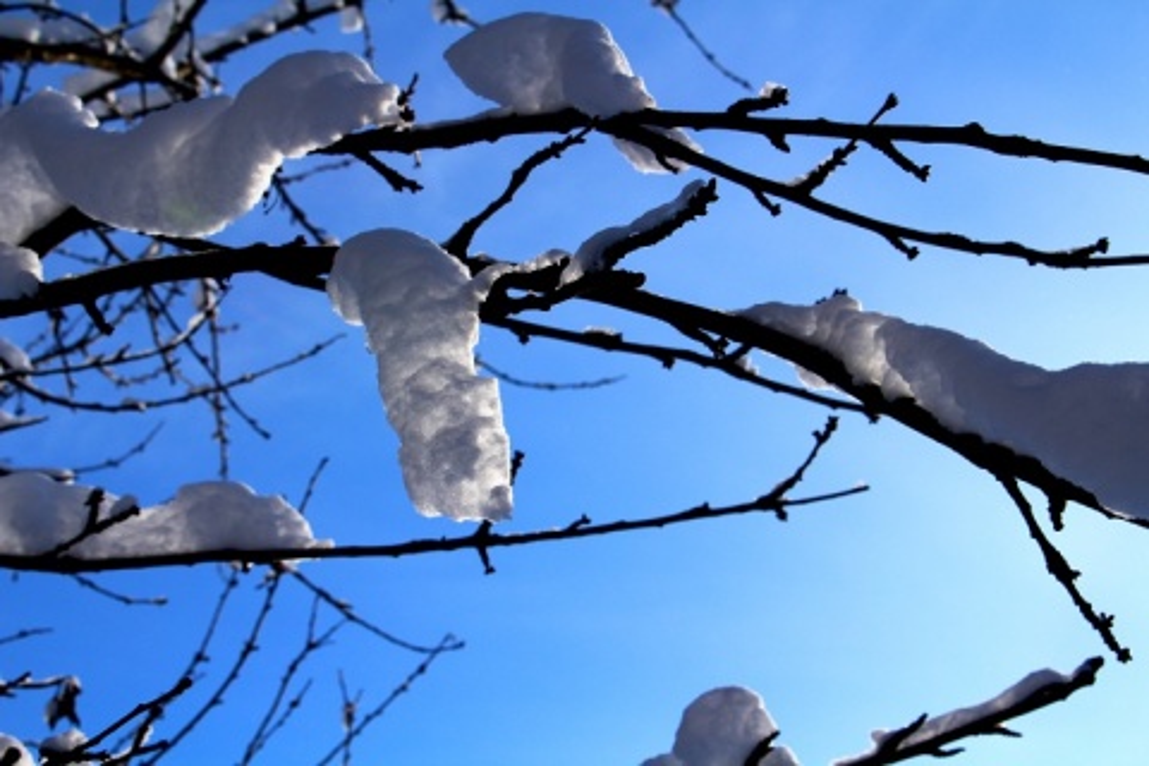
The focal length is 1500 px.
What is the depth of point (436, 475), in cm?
91.0
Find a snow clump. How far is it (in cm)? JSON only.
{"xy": [429, 369], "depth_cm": 93.2}
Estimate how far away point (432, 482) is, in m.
0.913
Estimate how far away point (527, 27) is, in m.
1.172
